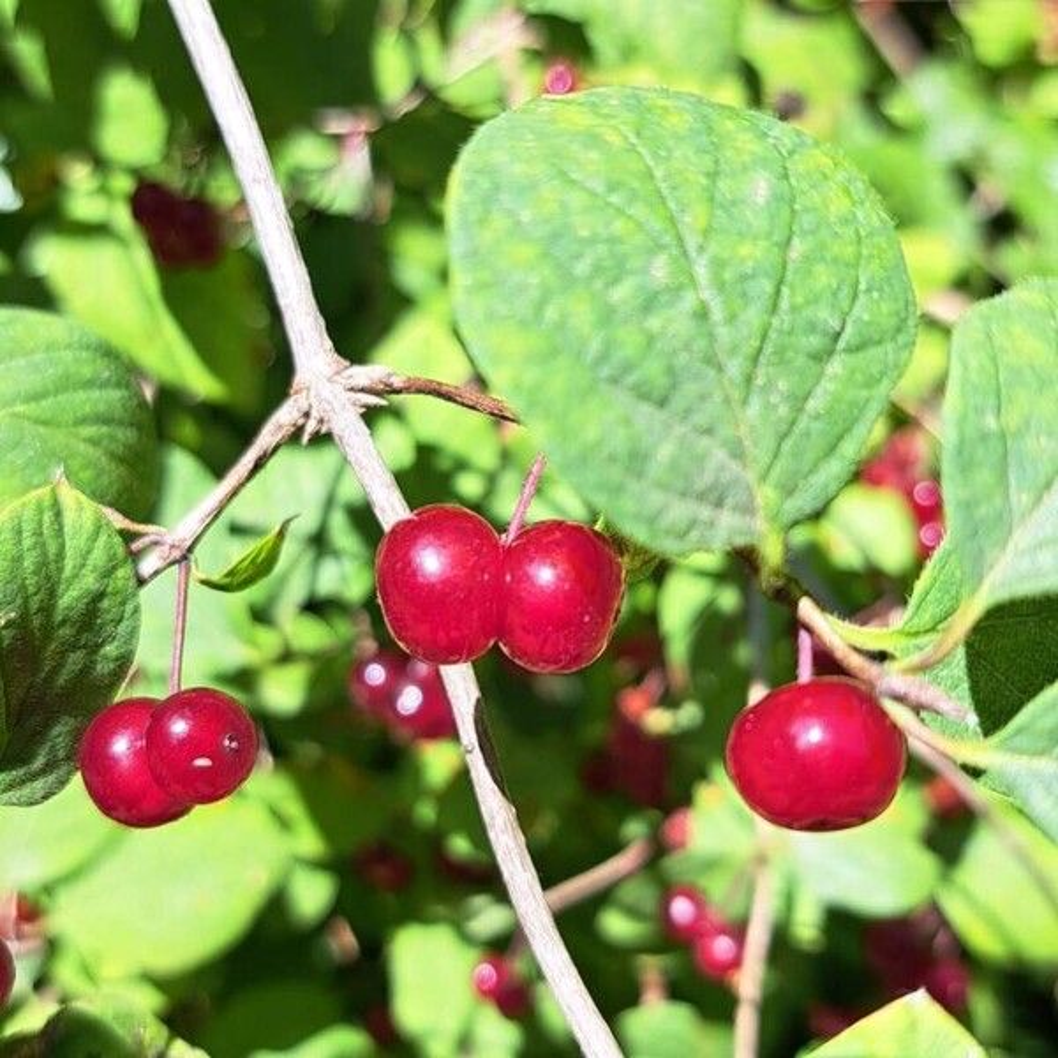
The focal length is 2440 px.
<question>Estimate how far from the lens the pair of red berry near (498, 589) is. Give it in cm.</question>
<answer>From the lens, the pair of red berry near (498, 589) is about 16.1 cm away.</answer>
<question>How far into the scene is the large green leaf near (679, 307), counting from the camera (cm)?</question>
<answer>The camera depth at the large green leaf near (679, 307) is 14.8 cm.</answer>
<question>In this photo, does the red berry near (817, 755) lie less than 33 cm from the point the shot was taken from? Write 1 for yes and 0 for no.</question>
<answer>1</answer>
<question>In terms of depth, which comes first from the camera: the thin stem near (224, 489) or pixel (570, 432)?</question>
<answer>From the camera's viewpoint, the closer of the thin stem near (224, 489) and pixel (570, 432) is pixel (570, 432).</answer>
